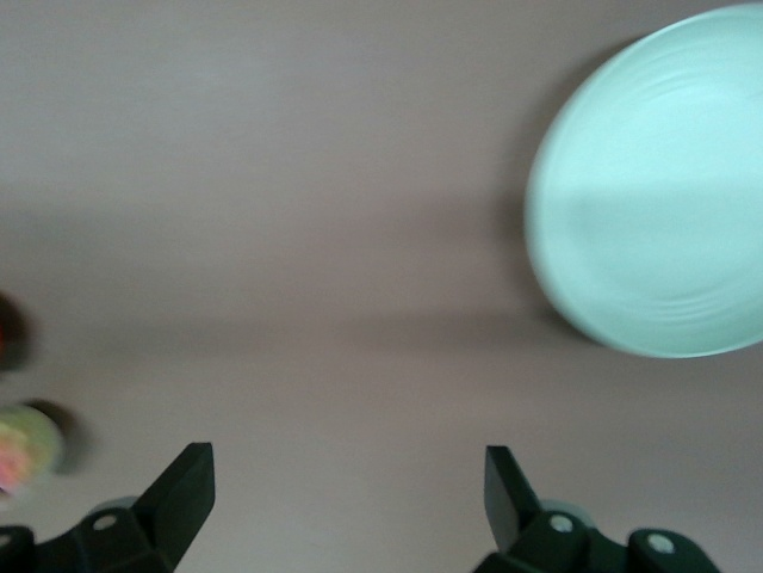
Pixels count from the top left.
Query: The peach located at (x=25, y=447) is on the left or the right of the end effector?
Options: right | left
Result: left
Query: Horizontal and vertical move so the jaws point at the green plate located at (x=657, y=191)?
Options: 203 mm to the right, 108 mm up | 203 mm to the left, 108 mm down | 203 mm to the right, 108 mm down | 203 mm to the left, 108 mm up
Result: 203 mm to the right, 108 mm up
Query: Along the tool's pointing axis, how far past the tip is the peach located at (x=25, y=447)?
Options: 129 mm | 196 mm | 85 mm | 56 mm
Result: 196 mm
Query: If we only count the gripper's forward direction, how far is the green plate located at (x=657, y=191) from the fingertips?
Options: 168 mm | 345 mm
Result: 168 mm
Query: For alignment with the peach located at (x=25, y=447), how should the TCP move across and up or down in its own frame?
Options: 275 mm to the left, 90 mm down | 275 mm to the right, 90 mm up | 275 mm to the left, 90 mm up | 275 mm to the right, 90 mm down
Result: 275 mm to the left, 90 mm down
